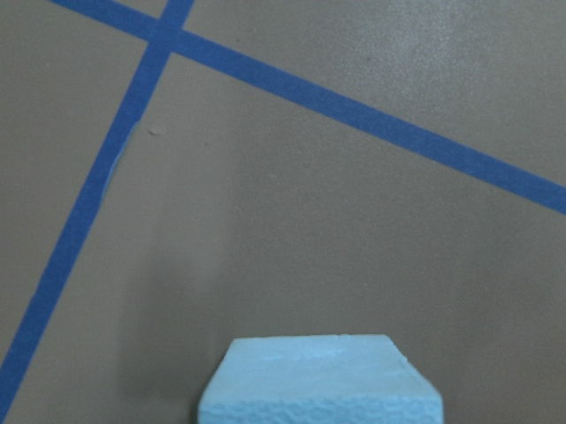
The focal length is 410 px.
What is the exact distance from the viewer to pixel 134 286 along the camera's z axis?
16.0 cm

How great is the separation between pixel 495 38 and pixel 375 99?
2.14 inches

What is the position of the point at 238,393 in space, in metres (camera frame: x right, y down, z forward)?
(-0.011, 0.046, 0.103)

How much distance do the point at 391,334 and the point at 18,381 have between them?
147mm

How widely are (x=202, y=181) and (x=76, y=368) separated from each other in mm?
88

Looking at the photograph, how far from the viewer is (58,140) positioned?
0.16 metres

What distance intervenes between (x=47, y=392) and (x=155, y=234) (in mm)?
75

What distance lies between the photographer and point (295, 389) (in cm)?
10.4

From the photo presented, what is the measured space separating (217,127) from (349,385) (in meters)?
0.11

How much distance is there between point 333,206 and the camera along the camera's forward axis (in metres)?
0.16

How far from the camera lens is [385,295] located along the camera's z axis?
6.27 inches

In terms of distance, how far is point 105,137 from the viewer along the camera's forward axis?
0.534 feet

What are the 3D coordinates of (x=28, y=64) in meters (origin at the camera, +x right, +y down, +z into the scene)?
(-0.103, -0.059, 0.164)

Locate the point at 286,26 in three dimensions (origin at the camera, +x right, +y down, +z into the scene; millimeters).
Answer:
(2, -74, 164)

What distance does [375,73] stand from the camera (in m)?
0.16

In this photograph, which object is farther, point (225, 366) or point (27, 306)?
point (27, 306)

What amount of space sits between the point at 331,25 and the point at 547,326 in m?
0.15

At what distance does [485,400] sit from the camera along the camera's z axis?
157mm

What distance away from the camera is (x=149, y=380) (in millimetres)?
159
